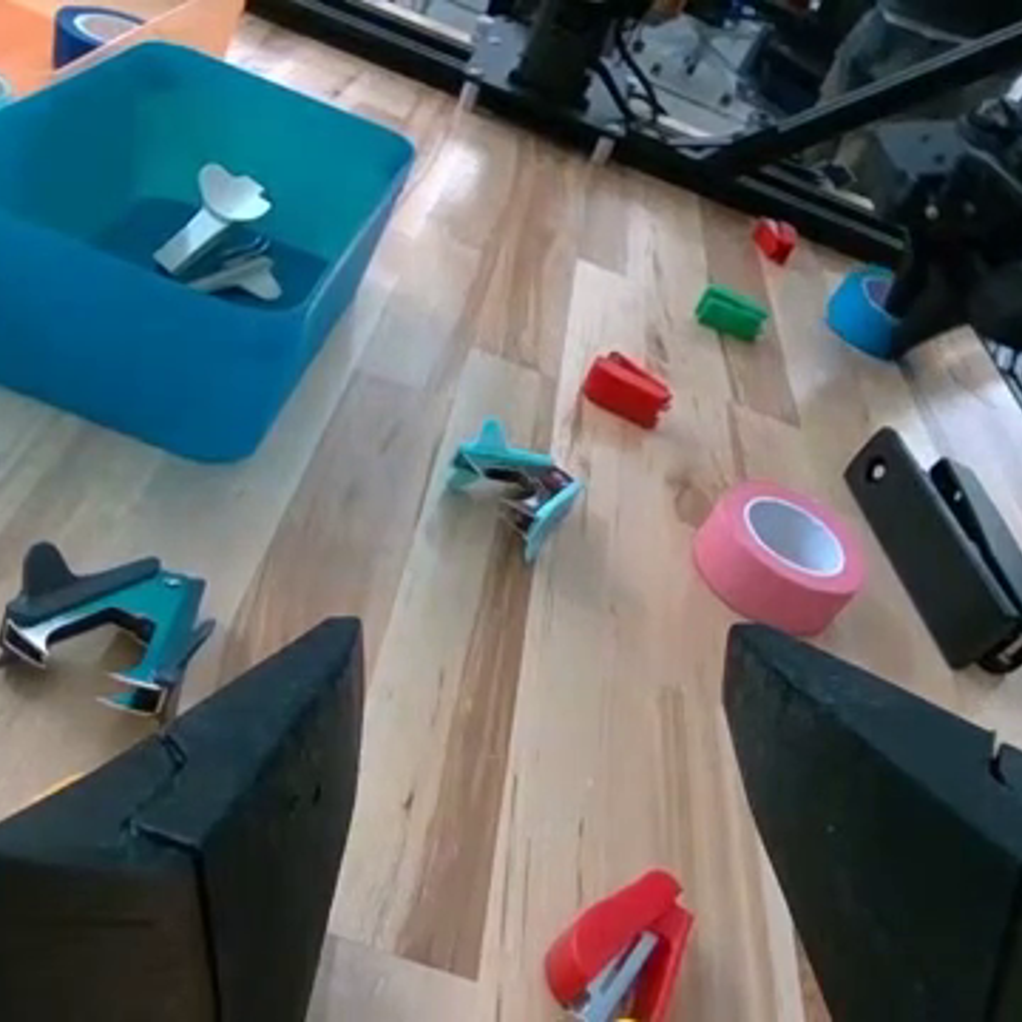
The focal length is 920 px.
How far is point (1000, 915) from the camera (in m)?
0.061
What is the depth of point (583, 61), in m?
0.666
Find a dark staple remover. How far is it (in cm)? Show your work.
Position in the image: (103, 611)
Edges: (20, 580), (191, 657)
Size in the image = √((191 − 20)² + (657 − 580)²) = 188 px
Physical size ≈ 4.6 cm
Depth = focal length × physical size ÷ size in the image = 920 × 4.6 ÷ 188 = 22.5 cm
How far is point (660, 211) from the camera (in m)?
0.652
